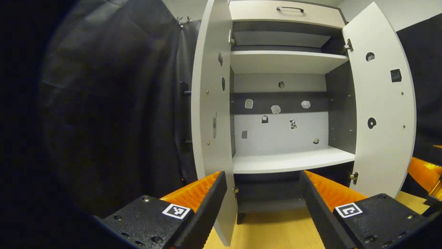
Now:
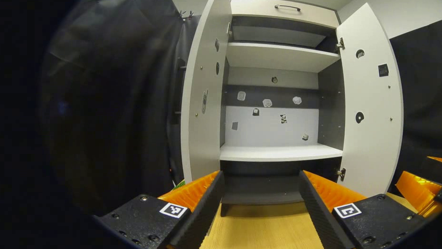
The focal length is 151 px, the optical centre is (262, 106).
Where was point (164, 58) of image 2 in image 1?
[166, 69]
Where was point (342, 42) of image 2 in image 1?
[349, 43]
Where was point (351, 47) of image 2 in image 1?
[359, 49]
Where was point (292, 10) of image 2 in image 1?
[295, 12]
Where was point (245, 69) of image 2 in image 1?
[251, 75]
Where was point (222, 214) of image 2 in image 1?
[239, 221]
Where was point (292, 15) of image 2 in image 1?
[295, 17]
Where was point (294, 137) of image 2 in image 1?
[304, 142]
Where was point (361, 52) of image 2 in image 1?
[371, 55]
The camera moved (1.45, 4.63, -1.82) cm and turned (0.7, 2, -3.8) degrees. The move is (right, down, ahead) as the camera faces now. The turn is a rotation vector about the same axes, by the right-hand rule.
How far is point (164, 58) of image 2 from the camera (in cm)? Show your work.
In image 1: (166, 69)
Lens distortion: too large to triangulate
Depth ≈ 75.0 cm
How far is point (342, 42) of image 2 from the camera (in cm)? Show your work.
In image 1: (349, 43)
Lens distortion: too large to triangulate
Depth ≈ 48.8 cm
